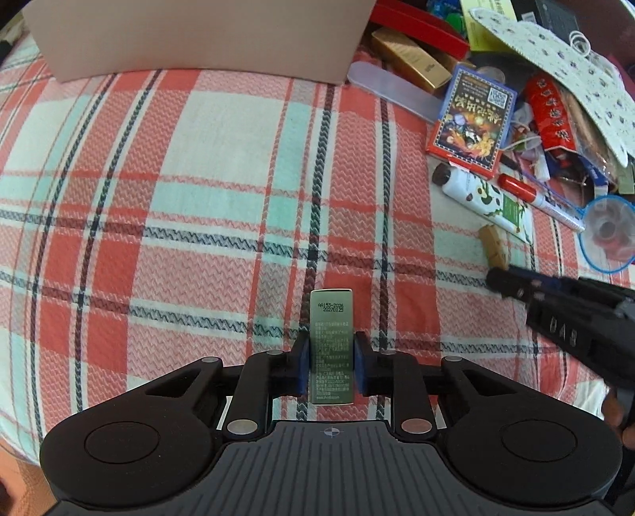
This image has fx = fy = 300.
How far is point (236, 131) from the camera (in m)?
0.19
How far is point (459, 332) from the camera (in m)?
0.20
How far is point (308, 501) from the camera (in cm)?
4.0
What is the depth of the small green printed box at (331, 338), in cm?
14.9
